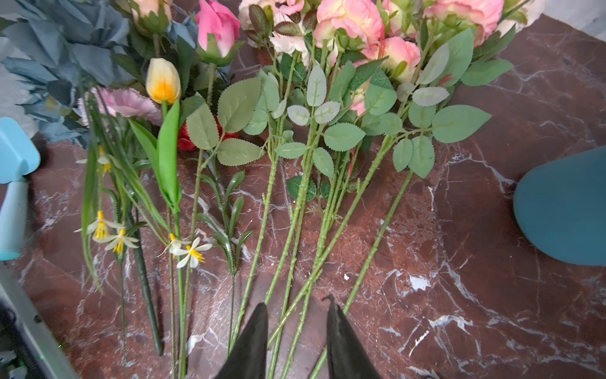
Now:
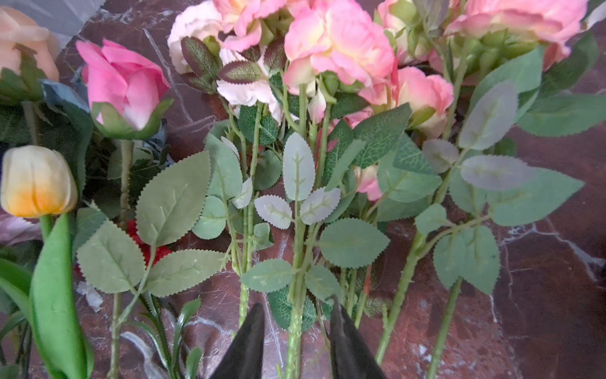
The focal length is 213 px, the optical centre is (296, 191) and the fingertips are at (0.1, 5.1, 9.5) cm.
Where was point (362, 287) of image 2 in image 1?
[347, 174]
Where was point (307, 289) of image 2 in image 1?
[313, 163]
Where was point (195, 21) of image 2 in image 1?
out of view
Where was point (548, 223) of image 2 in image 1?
[480, 154]
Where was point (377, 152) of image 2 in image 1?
[363, 79]
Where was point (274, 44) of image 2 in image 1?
[310, 13]
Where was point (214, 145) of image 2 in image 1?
[262, 78]
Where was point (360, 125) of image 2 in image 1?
[358, 68]
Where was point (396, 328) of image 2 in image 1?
[366, 206]
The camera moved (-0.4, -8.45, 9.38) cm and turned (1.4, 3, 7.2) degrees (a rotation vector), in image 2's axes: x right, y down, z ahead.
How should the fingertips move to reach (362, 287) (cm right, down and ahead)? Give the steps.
Match in image 1: (347, 174)
Lens distortion: small
Without the rotation = (347, 174) rotated by (-1.4, -3, -7.2) degrees = (333, 174)
Disparity in y = 174 - 287 = -113 px
Pixels from centre = 174 - 191 = -17 px
Depth = (focal length * move down - pixels from centre * move ahead) / disparity = (213 * (-8.45) - (-17) * 9.38) / (-113) = (-1799.85 - (-159.46)) / (-113) = -1640.39 / (-113) = 14.5 cm
Right of the camera ≈ 4.5 cm
Down from the camera ≈ 6.1 cm
Offset = (right, down, depth) - fingertips = (4.5, 6.1, 14.5) - (0.1, 5.1, 9.5) = (4.4, 1.0, 5.0) cm
Would the fingertips close on that exact spot? no
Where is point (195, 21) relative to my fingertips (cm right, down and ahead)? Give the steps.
Match in image 1: out of view, so can't triangulate
Estimated depth ≈ 17.4 cm
Right of the camera ≈ -8.2 cm
Down from the camera ≈ -13.0 cm
Offset = (right, down, depth) - fingertips = (-8.2, -13.0, 17.4) - (0.1, 5.1, 9.5) = (-8.3, -18.1, 7.9) cm
Would the fingertips close on that exact spot? no
